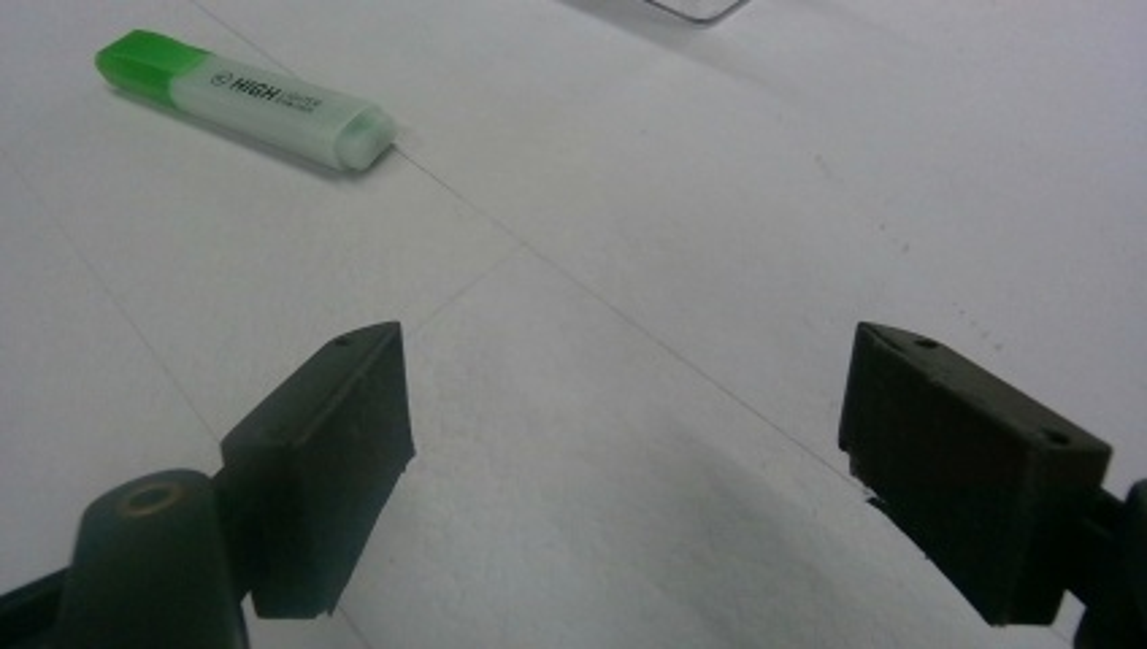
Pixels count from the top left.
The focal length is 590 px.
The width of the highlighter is 0.9 in.
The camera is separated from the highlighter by 7.5 in.
